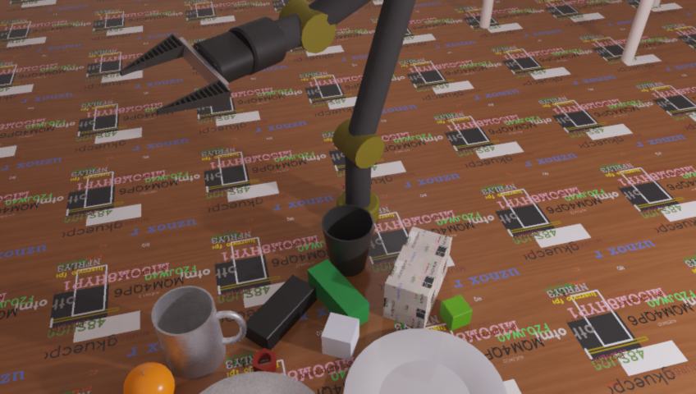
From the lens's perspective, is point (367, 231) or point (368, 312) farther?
point (367, 231)

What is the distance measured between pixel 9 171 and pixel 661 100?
4.642ft

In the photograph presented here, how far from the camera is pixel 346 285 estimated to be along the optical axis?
35.41 inches

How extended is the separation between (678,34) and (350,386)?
1.376m

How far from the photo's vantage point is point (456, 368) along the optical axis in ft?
2.730

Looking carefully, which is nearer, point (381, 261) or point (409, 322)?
point (409, 322)

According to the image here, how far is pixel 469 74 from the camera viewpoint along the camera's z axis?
1.446 meters

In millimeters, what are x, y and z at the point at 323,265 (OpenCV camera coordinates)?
(-38, 108, 929)

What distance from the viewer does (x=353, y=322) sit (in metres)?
0.847

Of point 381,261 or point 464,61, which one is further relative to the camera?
point 464,61

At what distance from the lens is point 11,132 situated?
4.183 ft

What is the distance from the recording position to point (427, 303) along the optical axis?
2.771 feet

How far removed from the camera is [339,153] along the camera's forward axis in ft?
3.983

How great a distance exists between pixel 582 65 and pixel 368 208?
78.4 centimetres

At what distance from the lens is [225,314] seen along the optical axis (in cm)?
80.1

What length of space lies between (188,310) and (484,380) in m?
0.429

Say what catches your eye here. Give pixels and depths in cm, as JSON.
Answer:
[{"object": "block", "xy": [337, 292], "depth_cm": 88.9}]

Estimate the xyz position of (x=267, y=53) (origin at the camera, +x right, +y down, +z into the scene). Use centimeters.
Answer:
(-10.5, -18.9, 77.7)
